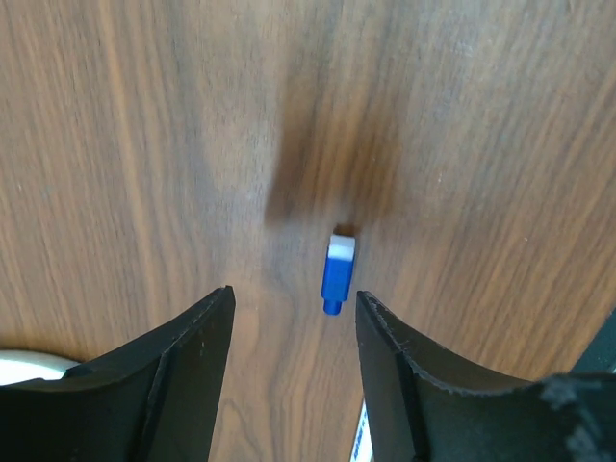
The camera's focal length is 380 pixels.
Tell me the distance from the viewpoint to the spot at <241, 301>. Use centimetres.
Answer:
20.0 centimetres
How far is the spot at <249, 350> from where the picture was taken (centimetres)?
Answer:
21.7 centimetres
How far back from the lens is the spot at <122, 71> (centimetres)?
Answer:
15.1 centimetres
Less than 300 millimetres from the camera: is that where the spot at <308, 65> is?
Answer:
yes
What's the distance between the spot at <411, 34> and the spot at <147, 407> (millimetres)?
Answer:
138 millimetres
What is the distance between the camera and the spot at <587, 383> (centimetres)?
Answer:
3.4 centimetres
